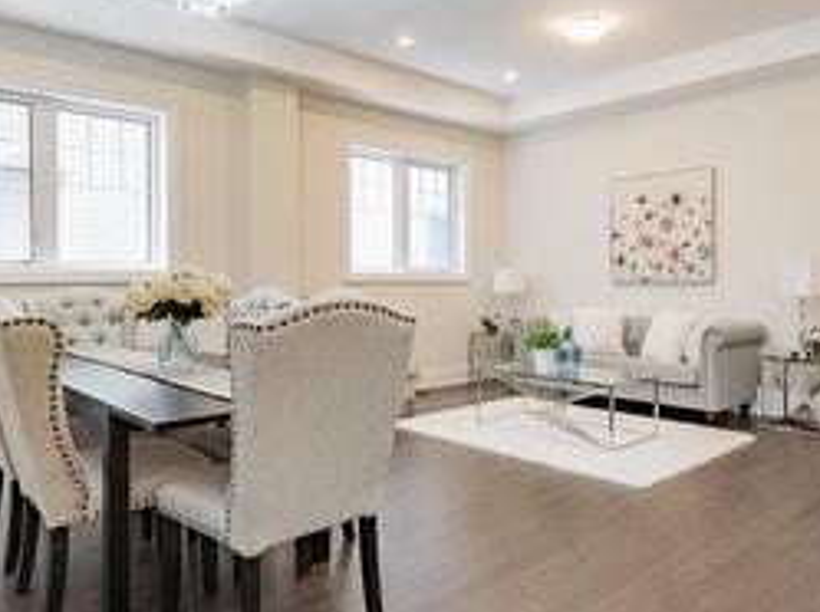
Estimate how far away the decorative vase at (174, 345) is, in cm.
312.3
